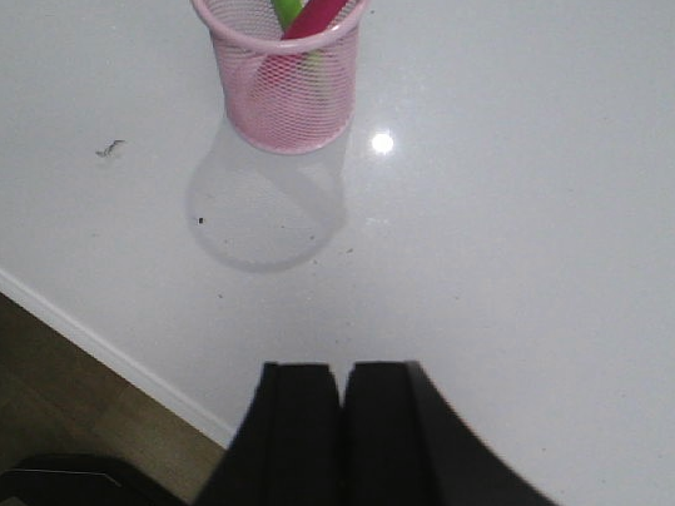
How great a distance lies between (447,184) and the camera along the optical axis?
37.1 cm

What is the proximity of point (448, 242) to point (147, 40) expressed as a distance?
239mm

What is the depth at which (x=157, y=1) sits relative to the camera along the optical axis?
42.1 cm

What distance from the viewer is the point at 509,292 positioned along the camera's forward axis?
0.345 metres

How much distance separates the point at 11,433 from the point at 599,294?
99.1cm

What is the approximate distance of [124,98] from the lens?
390 mm

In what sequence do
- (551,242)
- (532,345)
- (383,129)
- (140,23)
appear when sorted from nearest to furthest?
(532,345) < (551,242) < (383,129) < (140,23)

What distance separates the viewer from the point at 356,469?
90 millimetres

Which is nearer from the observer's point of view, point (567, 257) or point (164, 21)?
point (567, 257)

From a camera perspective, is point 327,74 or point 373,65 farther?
point 373,65

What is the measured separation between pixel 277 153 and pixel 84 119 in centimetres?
12.3

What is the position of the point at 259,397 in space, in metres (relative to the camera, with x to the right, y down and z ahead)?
(-0.013, 0.024, 0.103)

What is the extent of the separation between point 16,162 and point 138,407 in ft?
2.430

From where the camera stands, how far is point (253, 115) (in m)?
0.347

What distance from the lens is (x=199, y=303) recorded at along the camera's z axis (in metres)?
0.340

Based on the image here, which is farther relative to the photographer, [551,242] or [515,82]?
[515,82]

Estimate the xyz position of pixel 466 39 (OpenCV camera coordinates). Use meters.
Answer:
(0.086, -0.143, 0.413)

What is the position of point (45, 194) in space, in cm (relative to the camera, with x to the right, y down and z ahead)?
(-17.2, -3.4, 36.3)

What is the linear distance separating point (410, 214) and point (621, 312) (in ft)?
0.417

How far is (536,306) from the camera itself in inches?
13.49

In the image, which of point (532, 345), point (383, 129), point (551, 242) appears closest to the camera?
point (532, 345)

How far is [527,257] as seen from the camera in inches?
13.93

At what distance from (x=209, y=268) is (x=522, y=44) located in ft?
0.831
